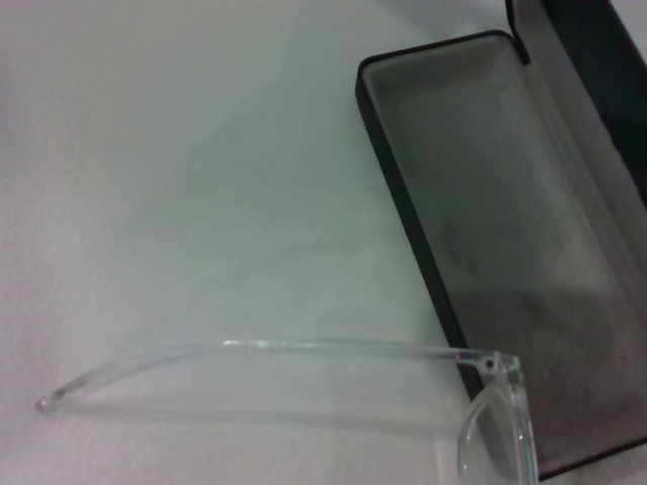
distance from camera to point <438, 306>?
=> 227 mm.
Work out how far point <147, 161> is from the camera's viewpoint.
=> 247 mm.
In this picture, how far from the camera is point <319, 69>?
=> 266 mm.
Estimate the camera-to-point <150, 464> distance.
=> 207 mm.
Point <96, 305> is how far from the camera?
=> 225 mm.
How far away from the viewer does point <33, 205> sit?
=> 237 mm.
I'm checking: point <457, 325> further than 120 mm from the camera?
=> Yep.
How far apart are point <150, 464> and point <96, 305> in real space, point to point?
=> 60 mm.
